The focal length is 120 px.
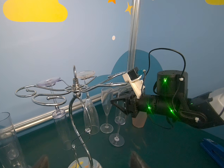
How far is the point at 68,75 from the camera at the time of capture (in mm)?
622

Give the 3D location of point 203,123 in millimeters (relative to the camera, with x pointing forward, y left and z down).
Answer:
(322, -209, 87)

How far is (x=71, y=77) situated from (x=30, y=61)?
225mm

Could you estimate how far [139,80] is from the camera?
1.382ft

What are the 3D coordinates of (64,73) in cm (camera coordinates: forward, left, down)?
(60.1, 26.3, -5.0)

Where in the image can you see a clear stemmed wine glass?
(117, 139)

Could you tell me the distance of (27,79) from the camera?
0.476 m

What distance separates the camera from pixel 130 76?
1.357ft

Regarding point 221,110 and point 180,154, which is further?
point 180,154

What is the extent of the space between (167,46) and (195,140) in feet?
1.520

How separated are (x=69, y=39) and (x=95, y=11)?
8.13 inches

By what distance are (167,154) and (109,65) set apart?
0.549m

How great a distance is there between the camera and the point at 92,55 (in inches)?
27.71

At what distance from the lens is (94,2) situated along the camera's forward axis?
62.6 centimetres

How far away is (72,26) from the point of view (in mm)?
571

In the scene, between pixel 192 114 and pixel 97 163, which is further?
pixel 97 163

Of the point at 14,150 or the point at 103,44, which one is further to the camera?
the point at 103,44

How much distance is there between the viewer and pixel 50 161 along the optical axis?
41.2cm
